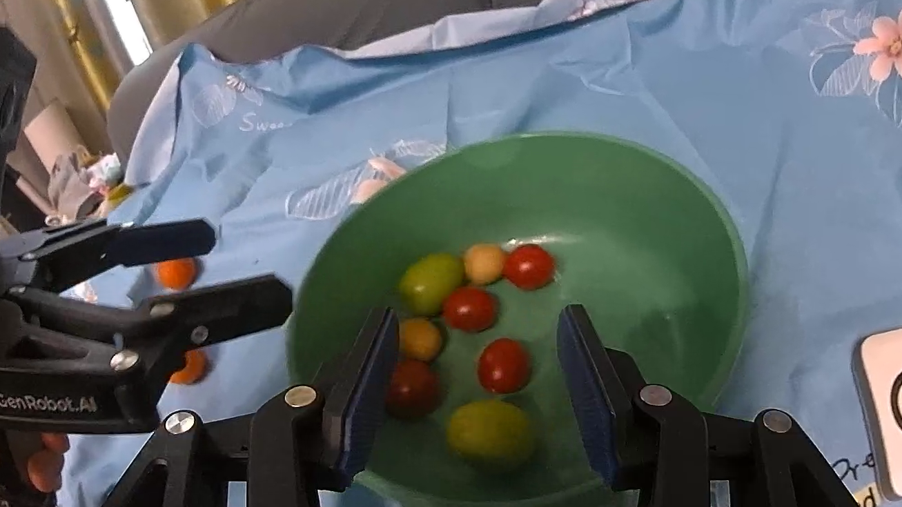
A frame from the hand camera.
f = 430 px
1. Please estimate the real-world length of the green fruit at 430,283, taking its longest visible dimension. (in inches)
Around 1.7 inches.
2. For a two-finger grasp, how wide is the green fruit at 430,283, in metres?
Around 0.030 metres.
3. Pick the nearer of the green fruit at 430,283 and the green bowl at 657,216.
The green bowl.
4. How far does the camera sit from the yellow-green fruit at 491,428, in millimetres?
Around 164 millimetres.
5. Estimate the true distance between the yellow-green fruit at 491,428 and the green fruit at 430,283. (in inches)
Around 4.1 inches.
